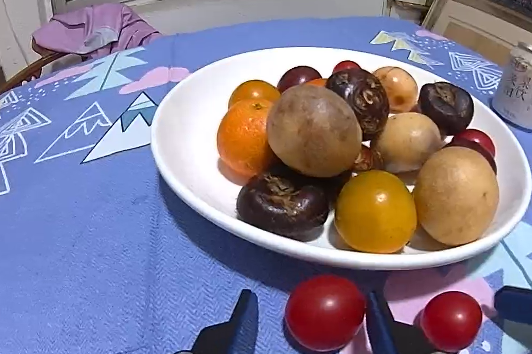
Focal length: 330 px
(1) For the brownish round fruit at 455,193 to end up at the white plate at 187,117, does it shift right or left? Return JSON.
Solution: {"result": "left"}
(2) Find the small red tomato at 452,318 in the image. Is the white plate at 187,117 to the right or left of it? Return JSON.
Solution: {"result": "left"}
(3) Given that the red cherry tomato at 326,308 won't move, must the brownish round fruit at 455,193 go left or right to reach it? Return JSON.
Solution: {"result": "left"}
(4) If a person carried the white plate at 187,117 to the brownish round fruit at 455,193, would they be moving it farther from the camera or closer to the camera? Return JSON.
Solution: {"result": "closer"}
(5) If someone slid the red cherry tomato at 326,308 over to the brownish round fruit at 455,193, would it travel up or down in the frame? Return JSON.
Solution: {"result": "up"}
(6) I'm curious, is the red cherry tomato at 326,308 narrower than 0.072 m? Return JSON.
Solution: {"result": true}
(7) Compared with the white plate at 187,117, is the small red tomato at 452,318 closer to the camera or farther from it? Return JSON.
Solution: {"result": "closer"}
